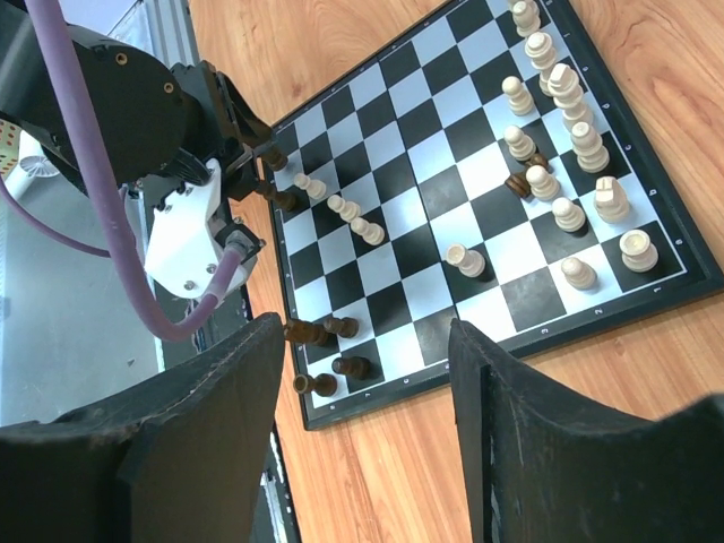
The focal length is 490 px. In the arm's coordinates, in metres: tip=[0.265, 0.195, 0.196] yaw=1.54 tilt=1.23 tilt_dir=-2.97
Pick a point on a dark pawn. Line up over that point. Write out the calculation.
Dark pawn: pixel (322, 385)
Spot straight below the gripper: (513, 370)
Gap right in the picture ≈ -0.136 m
Gap up in the picture ≈ -0.004 m
Picture right, in the arm's axes = (cos(yaw), sin(yaw)) = (cos(1.54), sin(1.54)) = (0.031, 1.000)
Picture up, in the arm's axes = (-sin(yaw), cos(yaw)) = (-1.000, 0.031)
Move = gap right × picture right + gap up × picture up = -0.136 × (0.031, 1.000) + (-0.004) × (-1.000, 0.031) = (0.000, -0.136) m
Target = tip + move = (0.265, 0.195) + (0.000, -0.136) = (0.265, 0.059) m
Distance to move = √(0.000² + (-0.136)²) = 0.136 m
Lined up to begin with (within 0.02 m)? 0.136 ≥ 0.02, so no
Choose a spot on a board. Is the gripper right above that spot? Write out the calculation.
Board: pixel (396, 135)
Spot straight below the gripper: (513, 370)
Gap right in the picture ≈ -0.077 m
Gap up in the picture ≈ 0.184 m
Picture right, in the arm's axes = (cos(yaw), sin(yaw)) = (cos(1.54), sin(1.54)) = (0.031, 1.000)
Picture up, in the arm's axes = (-sin(yaw), cos(yaw)) = (-1.000, 0.031)
Move = gap right × picture right + gap up × picture up = -0.077 × (0.031, 1.000) + 0.184 × (-1.000, 0.031) = (-0.186, -0.071) m
Target = tip + move = (0.265, 0.195) + (-0.186, -0.071) = (0.079, 0.124) m
Distance to move = √((-0.186)² + (-0.071)²) = 0.199 m
Lined up (within 0.02 m)? 0.199 ≥ 0.02, so no
